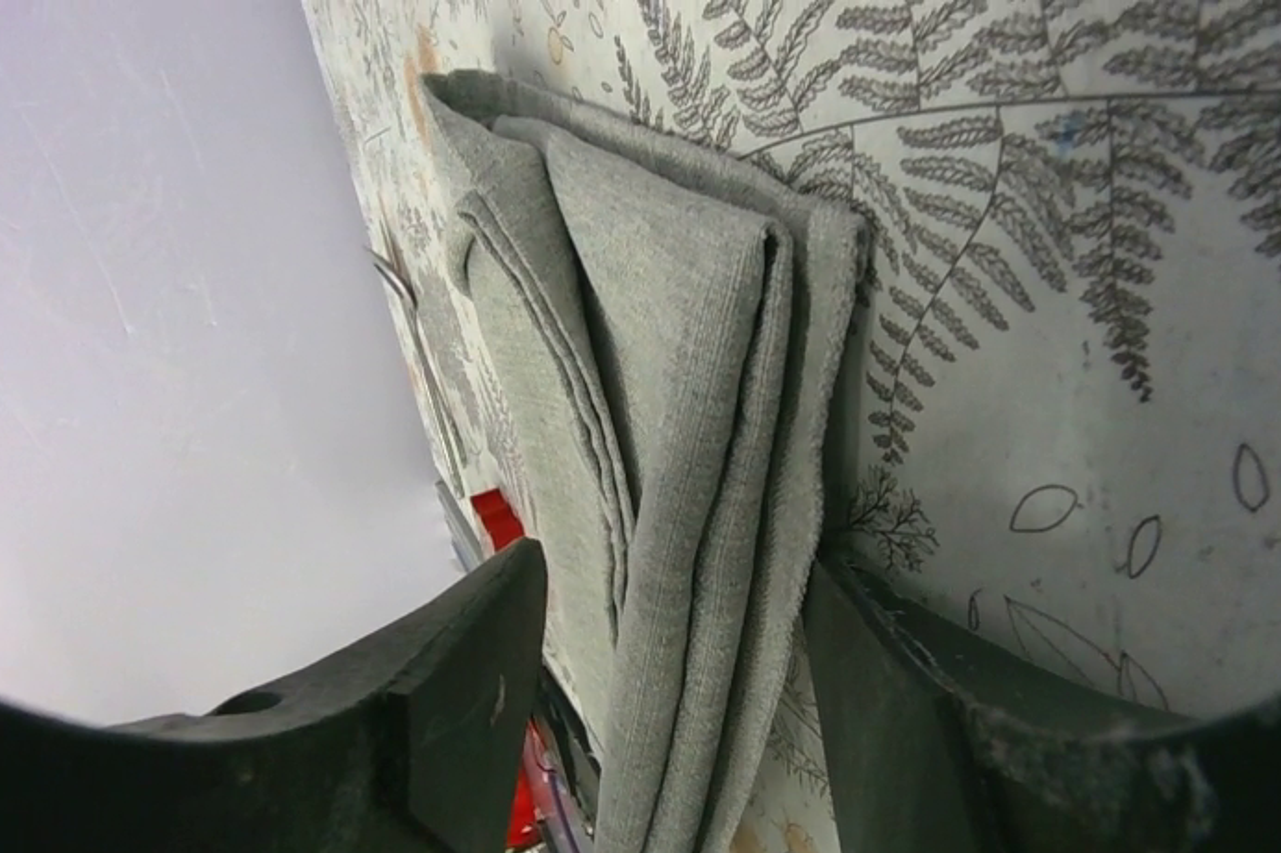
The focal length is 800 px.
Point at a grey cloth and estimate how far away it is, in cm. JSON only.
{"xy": [656, 276], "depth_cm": 14.2}
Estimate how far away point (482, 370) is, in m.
0.406
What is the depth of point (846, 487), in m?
0.135
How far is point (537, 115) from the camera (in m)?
0.198
